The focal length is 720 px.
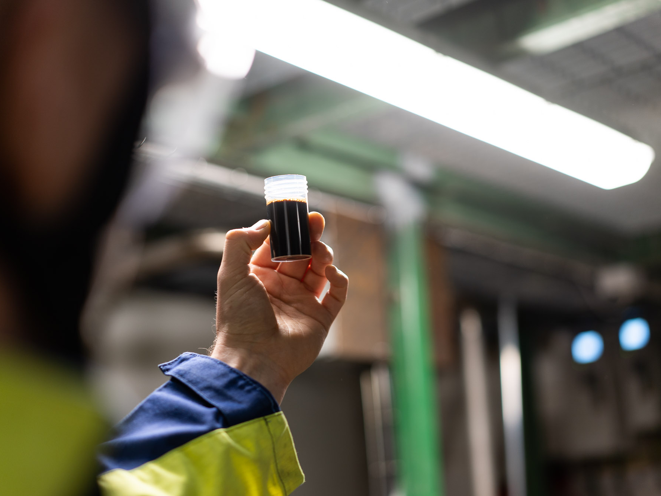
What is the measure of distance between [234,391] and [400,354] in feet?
6.58

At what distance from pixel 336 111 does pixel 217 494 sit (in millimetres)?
1581

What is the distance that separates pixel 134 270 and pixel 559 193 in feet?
5.45

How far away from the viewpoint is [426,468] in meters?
2.63

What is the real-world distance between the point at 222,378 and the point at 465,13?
1363mm

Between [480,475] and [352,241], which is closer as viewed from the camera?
[352,241]

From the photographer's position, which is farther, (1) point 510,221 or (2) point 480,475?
(2) point 480,475

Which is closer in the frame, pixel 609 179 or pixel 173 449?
pixel 173 449

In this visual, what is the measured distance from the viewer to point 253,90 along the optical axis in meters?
2.18

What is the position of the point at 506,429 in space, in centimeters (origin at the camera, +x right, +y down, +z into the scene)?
(94, 96, 381)

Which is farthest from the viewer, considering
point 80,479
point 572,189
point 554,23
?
point 572,189

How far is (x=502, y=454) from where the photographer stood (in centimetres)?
375

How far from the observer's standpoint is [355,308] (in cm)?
248

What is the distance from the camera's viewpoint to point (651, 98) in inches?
85.9

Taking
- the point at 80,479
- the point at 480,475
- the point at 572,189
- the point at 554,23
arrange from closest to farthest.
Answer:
1. the point at 80,479
2. the point at 554,23
3. the point at 572,189
4. the point at 480,475

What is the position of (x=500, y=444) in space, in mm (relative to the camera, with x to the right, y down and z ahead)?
(886, 1026, 3748)

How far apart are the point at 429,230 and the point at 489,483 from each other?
1577 millimetres

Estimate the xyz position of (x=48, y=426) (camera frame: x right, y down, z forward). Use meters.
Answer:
(-0.10, 0.07, 0.26)

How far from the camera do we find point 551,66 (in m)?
2.05

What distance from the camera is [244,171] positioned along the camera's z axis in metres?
2.34

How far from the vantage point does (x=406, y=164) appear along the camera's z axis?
8.68ft

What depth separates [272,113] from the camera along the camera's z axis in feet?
7.25

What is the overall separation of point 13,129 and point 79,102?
0.03m
